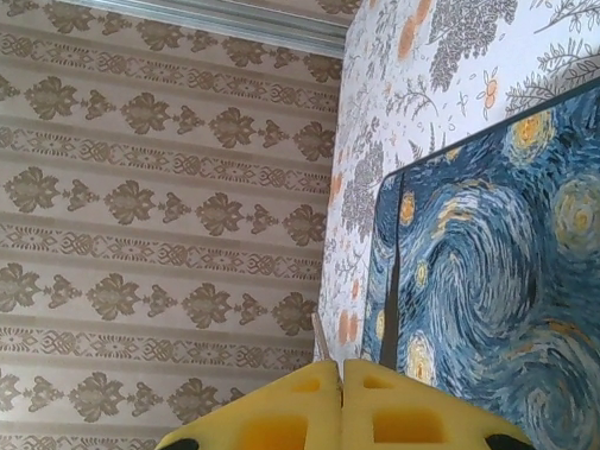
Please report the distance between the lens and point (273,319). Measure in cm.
73.7cm.
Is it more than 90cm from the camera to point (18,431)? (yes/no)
No.
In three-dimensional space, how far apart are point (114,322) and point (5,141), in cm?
31.1cm.
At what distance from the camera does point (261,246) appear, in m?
0.746m.
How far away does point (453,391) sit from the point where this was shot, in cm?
11.7cm.
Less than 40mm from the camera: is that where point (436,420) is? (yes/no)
No.
